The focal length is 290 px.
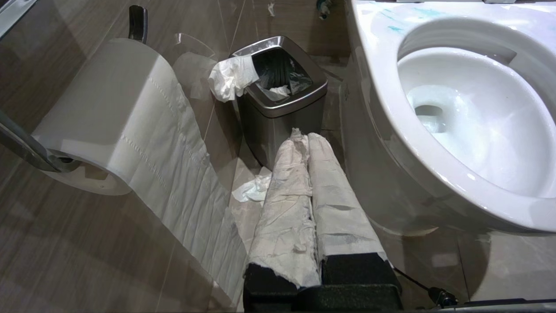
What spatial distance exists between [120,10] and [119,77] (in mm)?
151

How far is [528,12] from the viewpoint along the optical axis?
0.55 metres

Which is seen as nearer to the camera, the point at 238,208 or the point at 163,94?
the point at 163,94

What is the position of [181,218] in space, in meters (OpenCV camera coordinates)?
(-0.091, 0.059, 0.272)

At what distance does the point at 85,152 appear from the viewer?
0.545 feet

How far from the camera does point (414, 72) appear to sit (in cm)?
60.8

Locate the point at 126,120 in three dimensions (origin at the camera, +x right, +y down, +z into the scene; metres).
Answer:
(-0.100, -0.024, 0.190)

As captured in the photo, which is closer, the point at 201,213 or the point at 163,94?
the point at 163,94

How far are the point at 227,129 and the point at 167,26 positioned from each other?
1.237ft

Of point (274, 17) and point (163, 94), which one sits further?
point (274, 17)

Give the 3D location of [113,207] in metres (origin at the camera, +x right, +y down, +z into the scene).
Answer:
(-0.181, 0.056, 0.315)

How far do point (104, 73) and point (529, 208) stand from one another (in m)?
0.45

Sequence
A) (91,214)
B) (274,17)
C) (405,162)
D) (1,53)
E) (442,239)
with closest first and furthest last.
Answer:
(1,53) → (91,214) → (405,162) → (442,239) → (274,17)

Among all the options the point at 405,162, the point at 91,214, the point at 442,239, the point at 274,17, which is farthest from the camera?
the point at 274,17

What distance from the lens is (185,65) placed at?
1.556 ft

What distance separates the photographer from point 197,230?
0.32 metres

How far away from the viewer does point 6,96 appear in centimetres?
19.4

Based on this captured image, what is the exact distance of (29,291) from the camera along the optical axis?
221mm

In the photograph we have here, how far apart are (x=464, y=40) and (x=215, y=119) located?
1.793 ft

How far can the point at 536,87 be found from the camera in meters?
0.53

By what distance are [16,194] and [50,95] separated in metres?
0.08

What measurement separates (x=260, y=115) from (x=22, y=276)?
486 mm

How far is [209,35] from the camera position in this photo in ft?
1.90
